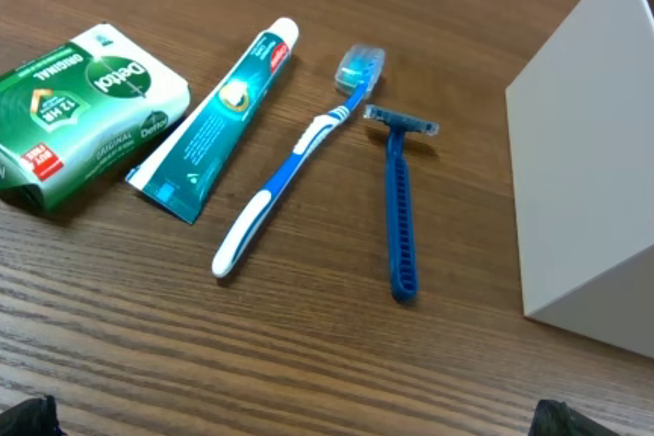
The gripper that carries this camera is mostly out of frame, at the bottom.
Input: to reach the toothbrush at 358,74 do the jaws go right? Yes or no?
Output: yes
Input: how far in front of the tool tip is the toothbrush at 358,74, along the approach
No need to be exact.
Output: 24 cm
